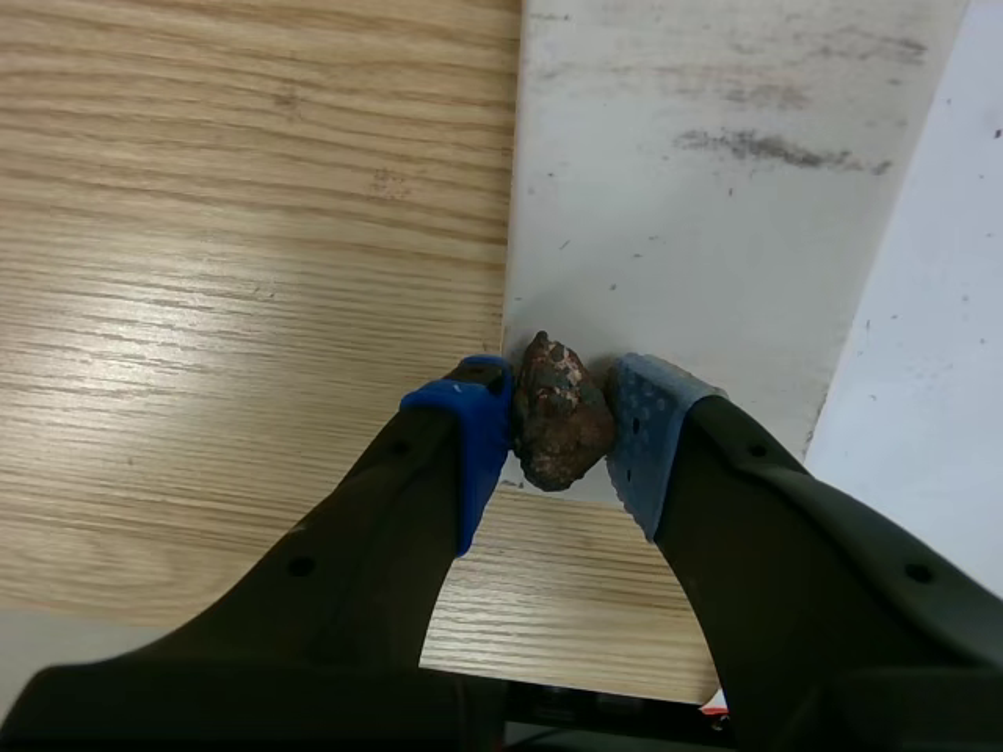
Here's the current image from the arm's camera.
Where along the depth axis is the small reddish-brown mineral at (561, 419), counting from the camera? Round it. Approximately 0.12m.
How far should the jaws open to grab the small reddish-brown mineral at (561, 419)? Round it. Around 0.02m, I'd say.
